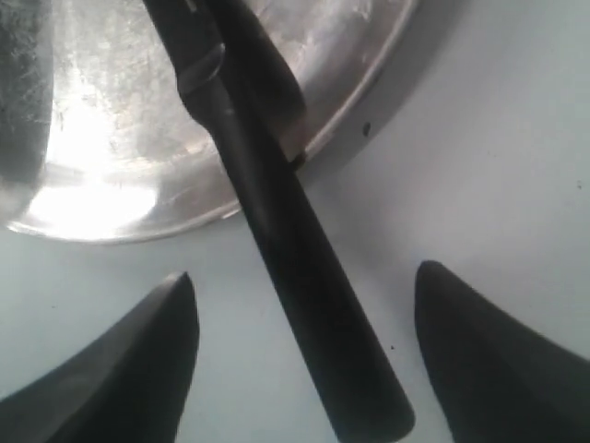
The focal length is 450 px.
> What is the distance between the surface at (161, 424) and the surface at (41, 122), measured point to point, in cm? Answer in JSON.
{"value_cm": 14.5}
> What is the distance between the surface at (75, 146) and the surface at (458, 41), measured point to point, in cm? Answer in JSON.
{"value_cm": 13.7}
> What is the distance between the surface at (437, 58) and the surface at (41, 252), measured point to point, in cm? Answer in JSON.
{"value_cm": 17.0}
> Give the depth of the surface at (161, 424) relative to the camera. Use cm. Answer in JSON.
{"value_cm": 6.4}
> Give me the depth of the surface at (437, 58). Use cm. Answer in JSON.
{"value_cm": 13.3}
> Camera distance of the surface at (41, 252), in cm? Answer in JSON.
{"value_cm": 19.1}
